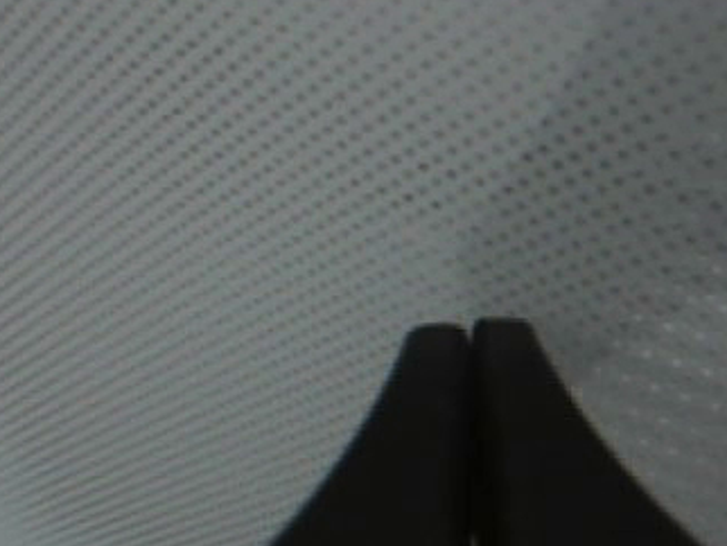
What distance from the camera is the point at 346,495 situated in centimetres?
8.8

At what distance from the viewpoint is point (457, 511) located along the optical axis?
90 mm

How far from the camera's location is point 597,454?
9.0 centimetres

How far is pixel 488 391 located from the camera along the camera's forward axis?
0.332ft

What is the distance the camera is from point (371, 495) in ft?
0.284

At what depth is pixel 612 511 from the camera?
0.082 m

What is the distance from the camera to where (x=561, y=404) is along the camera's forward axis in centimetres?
9.8
